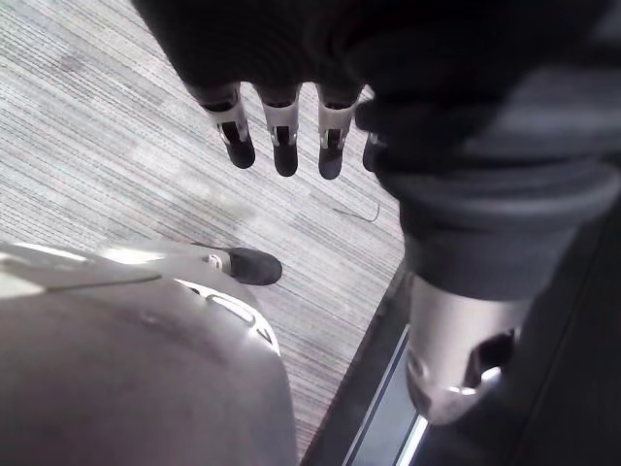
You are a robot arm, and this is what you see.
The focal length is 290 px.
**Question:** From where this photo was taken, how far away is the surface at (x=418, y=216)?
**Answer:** approx. 2.7 in

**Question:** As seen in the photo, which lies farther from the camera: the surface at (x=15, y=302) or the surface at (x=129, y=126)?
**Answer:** the surface at (x=129, y=126)

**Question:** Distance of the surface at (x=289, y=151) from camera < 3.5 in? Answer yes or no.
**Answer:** no

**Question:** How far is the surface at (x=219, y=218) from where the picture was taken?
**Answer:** approx. 22.2 in

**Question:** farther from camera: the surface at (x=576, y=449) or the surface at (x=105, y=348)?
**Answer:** the surface at (x=576, y=449)

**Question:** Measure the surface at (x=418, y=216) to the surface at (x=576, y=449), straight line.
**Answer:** approx. 25.3 in

